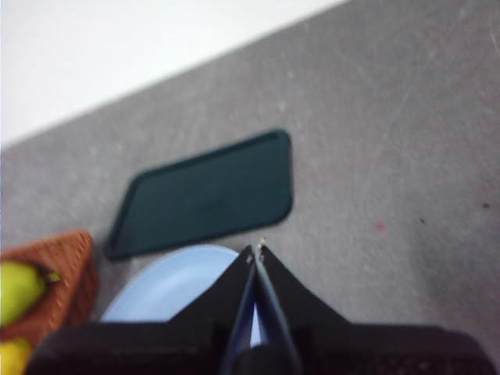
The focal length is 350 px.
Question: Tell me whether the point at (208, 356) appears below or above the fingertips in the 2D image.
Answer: Below.

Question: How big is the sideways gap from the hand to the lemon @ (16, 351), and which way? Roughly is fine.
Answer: Left by 25 centimetres.

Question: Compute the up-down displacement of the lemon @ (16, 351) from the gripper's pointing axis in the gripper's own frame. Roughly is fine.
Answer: Down by 22 centimetres.

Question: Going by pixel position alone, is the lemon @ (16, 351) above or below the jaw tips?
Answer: Below.

